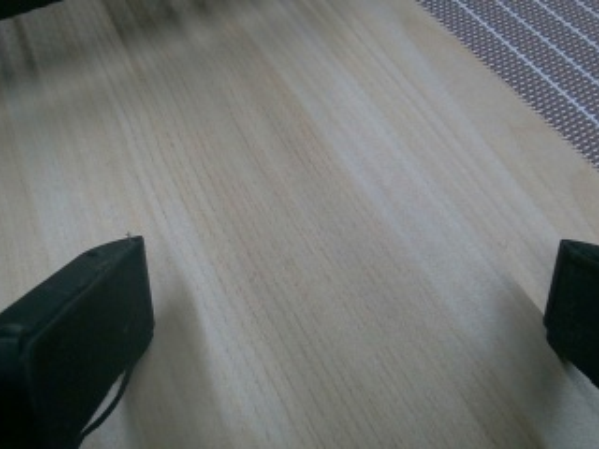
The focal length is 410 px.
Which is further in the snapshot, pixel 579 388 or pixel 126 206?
pixel 126 206

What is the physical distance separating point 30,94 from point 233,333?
0.13 m

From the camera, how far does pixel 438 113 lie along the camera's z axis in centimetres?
15.2

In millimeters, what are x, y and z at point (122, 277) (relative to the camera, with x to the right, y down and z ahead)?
(-36, 11, 82)

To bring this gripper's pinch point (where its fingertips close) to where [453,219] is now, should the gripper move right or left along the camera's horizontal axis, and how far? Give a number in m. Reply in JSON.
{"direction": "right", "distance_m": 0.039}

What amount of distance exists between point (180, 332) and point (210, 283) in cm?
1.6

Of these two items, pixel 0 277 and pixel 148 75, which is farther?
pixel 148 75

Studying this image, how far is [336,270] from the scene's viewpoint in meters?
0.13

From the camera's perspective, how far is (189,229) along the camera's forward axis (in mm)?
134

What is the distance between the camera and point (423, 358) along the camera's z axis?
11.4 cm

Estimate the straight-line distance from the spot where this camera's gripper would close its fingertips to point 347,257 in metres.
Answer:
0.02

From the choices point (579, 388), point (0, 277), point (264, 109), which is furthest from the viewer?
point (264, 109)

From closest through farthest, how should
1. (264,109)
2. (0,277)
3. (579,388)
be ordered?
(579,388) < (0,277) < (264,109)

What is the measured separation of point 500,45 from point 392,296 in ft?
0.40

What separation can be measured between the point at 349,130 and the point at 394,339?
7.6 cm

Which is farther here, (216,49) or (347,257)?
(216,49)

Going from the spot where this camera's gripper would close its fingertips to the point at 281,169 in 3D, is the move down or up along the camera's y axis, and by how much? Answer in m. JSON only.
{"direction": "up", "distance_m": 0.028}

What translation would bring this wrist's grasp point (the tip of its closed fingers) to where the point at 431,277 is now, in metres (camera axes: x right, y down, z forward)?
(0.029, 0.008, 0.012)

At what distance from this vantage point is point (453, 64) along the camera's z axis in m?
0.16

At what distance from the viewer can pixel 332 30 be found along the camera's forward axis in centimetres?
17.2

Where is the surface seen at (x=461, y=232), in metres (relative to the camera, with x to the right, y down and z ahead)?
(0.053, 0.003, 0.130)

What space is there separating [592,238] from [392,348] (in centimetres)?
7.6

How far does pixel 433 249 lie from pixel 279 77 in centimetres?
9.0

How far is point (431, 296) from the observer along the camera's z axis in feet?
0.40

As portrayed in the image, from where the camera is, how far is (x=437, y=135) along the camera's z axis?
0.15 m

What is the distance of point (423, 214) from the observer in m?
0.13

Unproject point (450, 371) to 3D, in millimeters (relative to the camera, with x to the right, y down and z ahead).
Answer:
(42, 41, 112)
